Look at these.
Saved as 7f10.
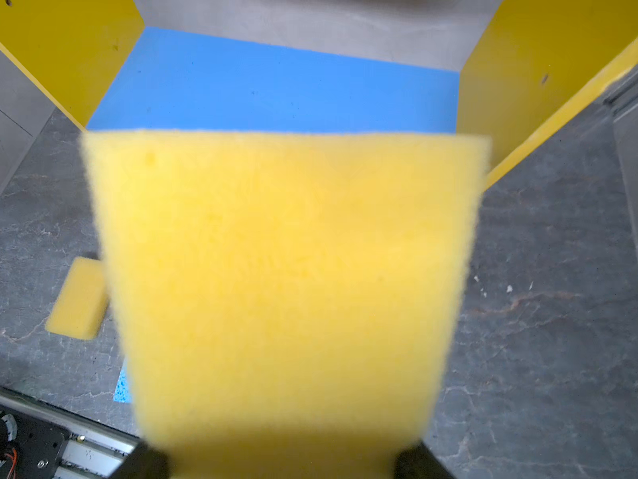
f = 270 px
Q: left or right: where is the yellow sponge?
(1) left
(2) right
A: (1)
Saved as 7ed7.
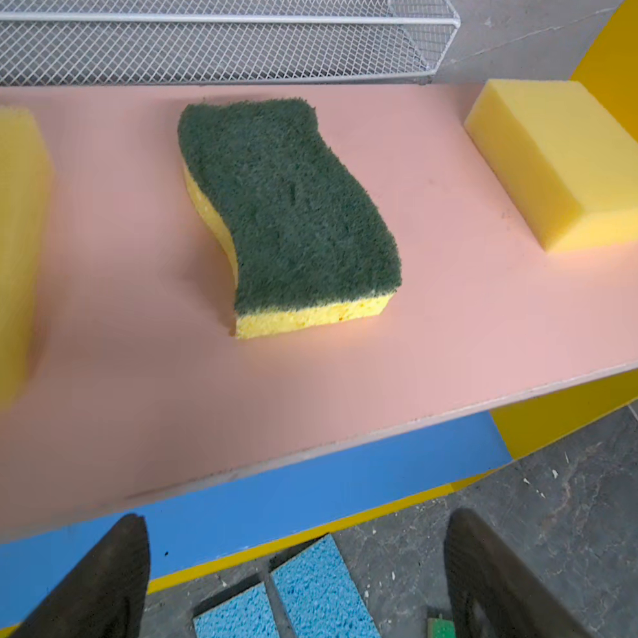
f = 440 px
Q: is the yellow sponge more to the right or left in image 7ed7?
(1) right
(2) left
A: (1)
